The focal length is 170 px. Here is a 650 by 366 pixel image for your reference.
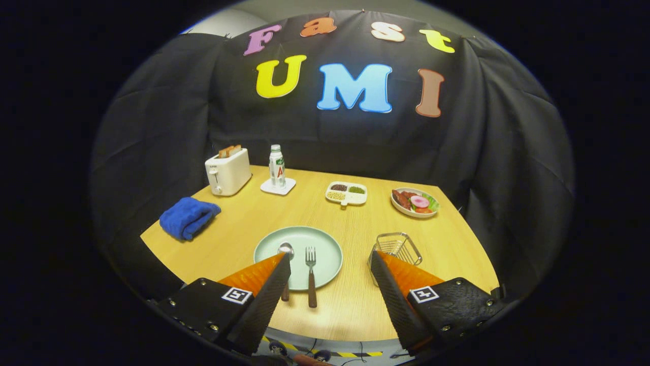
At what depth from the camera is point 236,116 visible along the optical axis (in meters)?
0.645

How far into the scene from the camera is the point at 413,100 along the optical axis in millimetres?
515

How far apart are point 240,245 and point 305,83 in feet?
2.292

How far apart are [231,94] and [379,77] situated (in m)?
0.697

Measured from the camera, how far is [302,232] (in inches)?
13.74

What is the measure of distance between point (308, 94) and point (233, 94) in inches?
15.86

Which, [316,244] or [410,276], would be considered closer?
[410,276]

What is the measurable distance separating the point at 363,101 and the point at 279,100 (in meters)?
0.353

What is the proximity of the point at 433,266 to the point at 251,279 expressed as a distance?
0.353 metres

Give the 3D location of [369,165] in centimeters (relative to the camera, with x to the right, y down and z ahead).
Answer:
(17.1, -11.5, 68.2)

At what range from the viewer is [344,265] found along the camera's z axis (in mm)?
297

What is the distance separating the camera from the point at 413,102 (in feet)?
1.702

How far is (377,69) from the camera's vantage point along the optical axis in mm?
472

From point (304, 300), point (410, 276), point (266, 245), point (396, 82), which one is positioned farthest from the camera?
point (396, 82)

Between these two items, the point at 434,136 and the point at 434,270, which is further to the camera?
the point at 434,136

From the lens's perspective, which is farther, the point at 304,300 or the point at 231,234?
the point at 231,234

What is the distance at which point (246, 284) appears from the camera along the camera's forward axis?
0.071 m

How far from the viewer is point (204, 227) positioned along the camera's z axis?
1.138 ft

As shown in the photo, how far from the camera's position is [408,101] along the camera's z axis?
20.61 inches

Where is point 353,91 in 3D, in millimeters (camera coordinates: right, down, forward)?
(95, -440, 543)

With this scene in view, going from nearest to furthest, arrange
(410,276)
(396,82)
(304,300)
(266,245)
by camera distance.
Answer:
(410,276) < (304,300) < (266,245) < (396,82)

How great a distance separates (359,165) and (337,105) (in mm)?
297

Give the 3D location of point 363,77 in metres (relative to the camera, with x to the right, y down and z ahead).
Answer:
(0.134, -0.510, 0.503)
